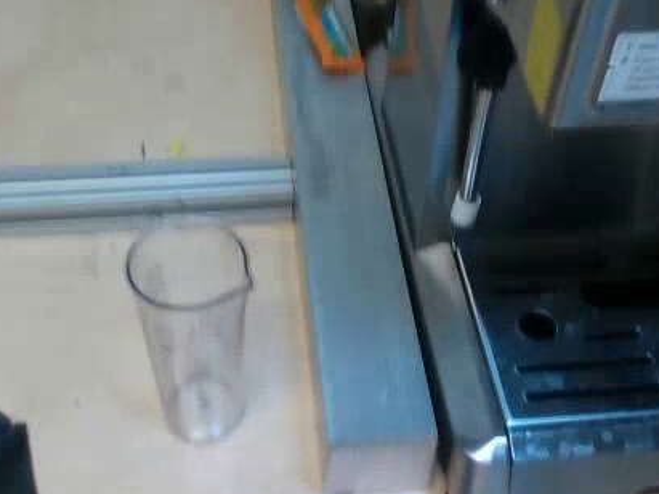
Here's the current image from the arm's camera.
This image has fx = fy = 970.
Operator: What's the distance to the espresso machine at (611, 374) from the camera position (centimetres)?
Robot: Around 45.9 centimetres.
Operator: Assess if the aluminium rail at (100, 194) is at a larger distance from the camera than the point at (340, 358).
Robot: Yes.
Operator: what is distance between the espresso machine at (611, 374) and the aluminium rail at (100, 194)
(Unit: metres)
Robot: Around 0.306 metres.
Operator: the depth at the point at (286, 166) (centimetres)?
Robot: The depth is 59.6 centimetres.
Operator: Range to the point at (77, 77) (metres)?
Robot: It's 0.686 metres away.
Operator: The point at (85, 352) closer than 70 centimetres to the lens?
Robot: Yes.
